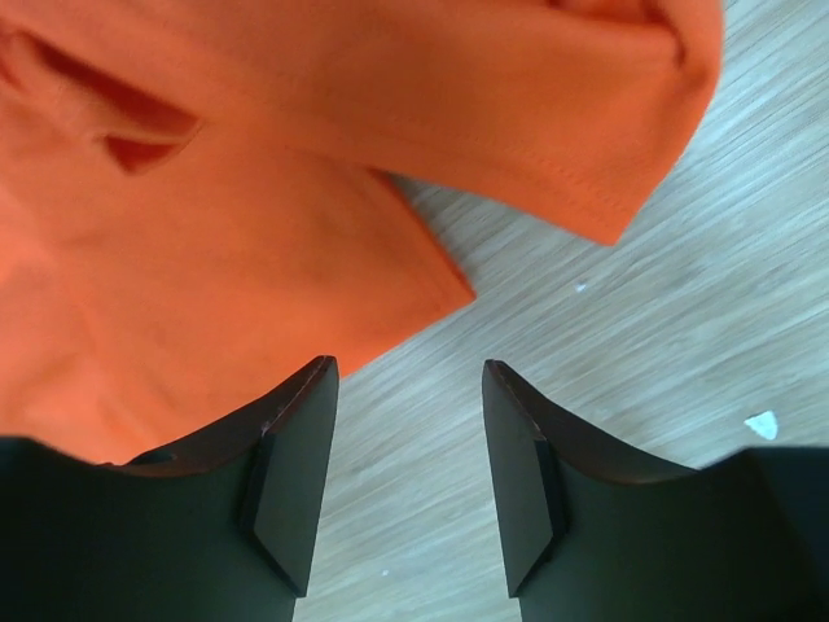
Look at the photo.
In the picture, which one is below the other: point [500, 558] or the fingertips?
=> point [500, 558]
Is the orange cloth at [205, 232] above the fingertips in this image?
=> yes
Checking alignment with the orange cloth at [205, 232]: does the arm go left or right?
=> left
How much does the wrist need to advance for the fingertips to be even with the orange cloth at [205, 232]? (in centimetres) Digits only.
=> 4.0
